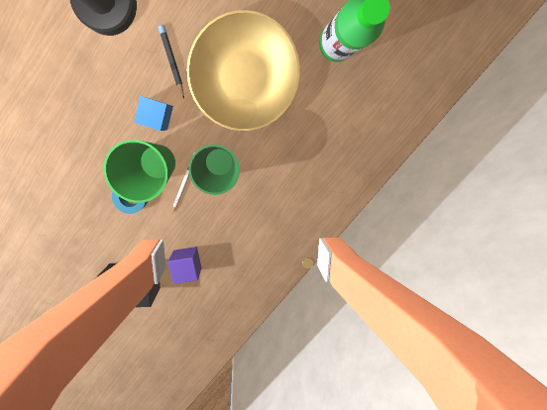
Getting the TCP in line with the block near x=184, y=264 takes 9.3 cm to the left and 17.5 cm down.
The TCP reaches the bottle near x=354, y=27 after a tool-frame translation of 13.4 cm to the right, 16.8 cm up and 22.6 cm forward.
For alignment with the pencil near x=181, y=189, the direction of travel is left.
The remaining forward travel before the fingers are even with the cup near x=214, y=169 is 31.4 cm.
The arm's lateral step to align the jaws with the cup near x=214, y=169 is 4.4 cm to the left.
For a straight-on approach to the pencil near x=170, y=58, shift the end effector 10.5 cm to the left and 14.9 cm up.
